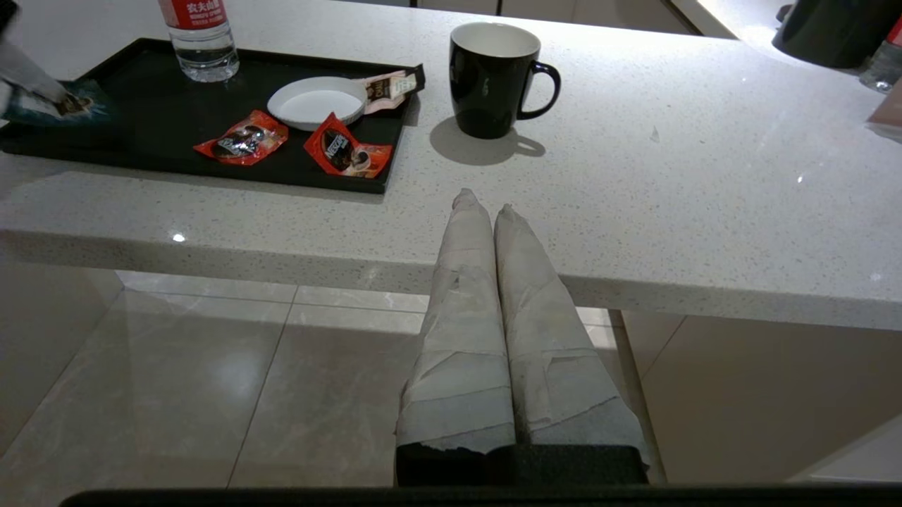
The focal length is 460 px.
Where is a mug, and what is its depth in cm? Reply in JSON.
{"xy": [505, 69], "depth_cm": 40.0}
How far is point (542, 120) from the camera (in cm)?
49.0
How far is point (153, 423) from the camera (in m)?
1.060
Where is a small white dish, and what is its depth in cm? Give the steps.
Position in the image: (311, 97)
Edge pixels: (270, 112), (365, 94)
Size in the image = √((365 - 270)² + (112 - 94)²) = 97 px
True size ≈ 9.6 cm
Distance from the camera = focal length · true size / size in the image = 460 · 9.6 / 97 = 45.5 cm
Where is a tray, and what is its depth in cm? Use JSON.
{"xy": [180, 111], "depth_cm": 43.1}
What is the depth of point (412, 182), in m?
0.398
